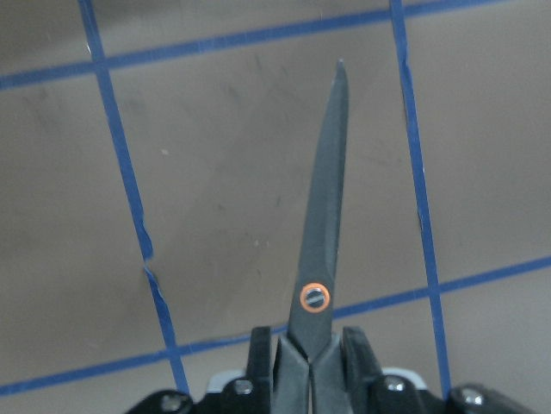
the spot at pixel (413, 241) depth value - 36.4 cm
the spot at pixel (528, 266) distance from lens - 38.5 cm
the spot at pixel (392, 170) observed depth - 35.1 cm
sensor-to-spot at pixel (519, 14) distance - 34.7 cm
